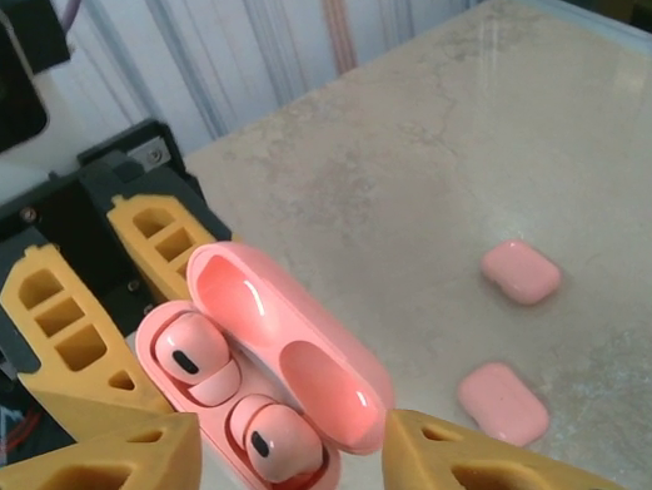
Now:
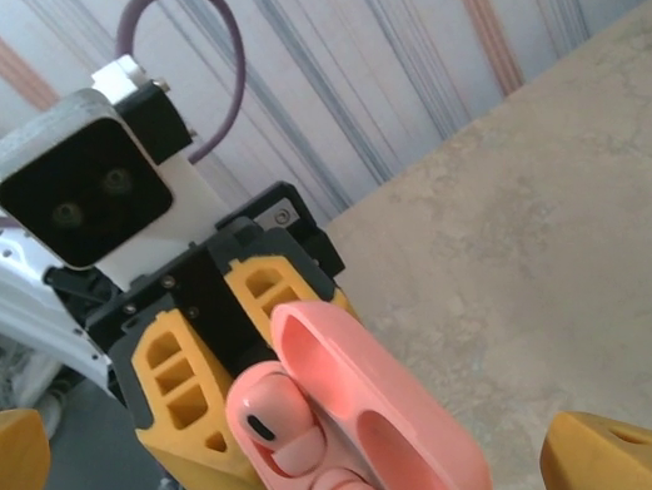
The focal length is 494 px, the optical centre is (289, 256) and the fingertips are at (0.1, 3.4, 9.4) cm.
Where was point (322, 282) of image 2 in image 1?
[217, 226]
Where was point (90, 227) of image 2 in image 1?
out of view
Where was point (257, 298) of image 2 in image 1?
[148, 238]
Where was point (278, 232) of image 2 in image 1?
[163, 171]
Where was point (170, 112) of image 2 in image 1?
[52, 19]
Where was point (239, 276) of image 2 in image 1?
[125, 214]
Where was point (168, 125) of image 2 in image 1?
[47, 35]
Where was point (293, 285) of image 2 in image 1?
[187, 226]
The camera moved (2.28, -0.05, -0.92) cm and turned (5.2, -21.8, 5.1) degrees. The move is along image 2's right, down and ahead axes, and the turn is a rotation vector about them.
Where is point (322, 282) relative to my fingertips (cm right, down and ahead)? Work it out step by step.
Same point in image 1: (217, 226)
Lens distortion: small
With the camera's turn undone = (217, 226) rotated by (-5.2, 21.8, -5.1) degrees = (407, 269)
Disparity in x = 407 - 322 = 85 px
Pixels from centre = 407 - 289 = 118 px
Depth = (focal length * move right - pixels from centre * move ahead) / disparity = (494 * 2.28 - 118 * (-0.92)) / 85 = (1126.32 - (-108.56)) / 85 = 1234.88 / 85 = 14.5 cm
Right of the camera = (x - centre x) * depth / focal length = (322 - 289) * 14.5 / 494 = 1.0 cm
Down from the camera = (y - centre y) * depth / focal length = (282 - 256) * 14.5 / 494 = 0.8 cm
Offset = (right, down, depth) - fingertips = (1.0, 0.8, 14.5) - (0.1, 3.4, 9.4) = (0.9, -2.6, 5.1) cm
Between the fingers? no
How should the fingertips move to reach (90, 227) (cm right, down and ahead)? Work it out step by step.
Same point in image 1: out of view, so can't triangulate
Depth by eye ~ 15.3 cm
Right of the camera = (x - centre x) * depth / focal length = (90 - 289) * 15.3 / 494 = -6.2 cm
Down from the camera = (y - centre y) * depth / focal length = (227 - 256) * 15.3 / 494 = -0.9 cm
Offset = (right, down, depth) - fingertips = (-6.2, -0.9, 15.3) - (0.1, 3.4, 9.4) = (-6.3, -4.3, 5.9) cm
Between the fingers? no
